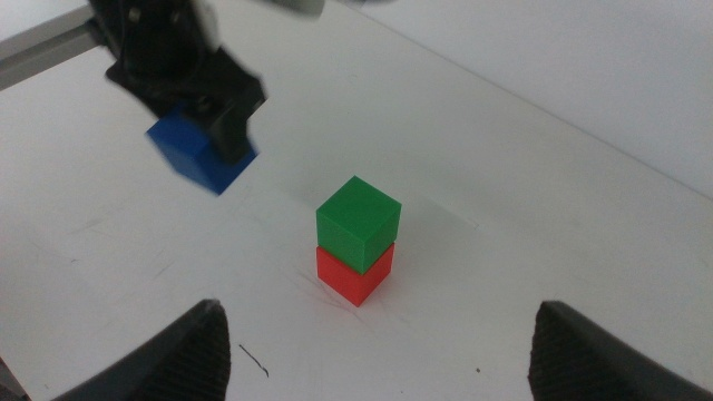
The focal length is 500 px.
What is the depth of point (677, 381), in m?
0.08
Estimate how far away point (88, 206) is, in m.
0.53
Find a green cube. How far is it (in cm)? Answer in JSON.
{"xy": [360, 213], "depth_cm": 40.0}
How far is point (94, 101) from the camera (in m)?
0.63
